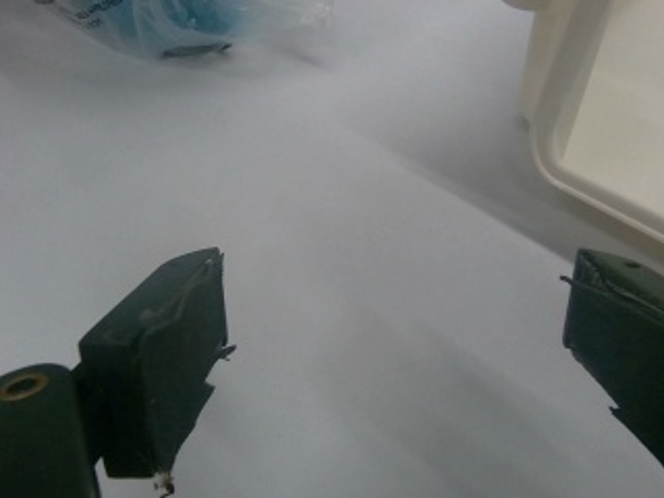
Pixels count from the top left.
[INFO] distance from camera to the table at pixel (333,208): 16.9 cm.
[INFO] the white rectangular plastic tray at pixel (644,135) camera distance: 17.6 cm.
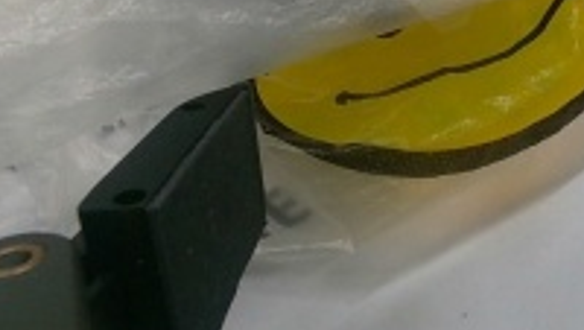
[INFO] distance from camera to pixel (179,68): 13.9 cm.
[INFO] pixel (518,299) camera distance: 14.0 cm.
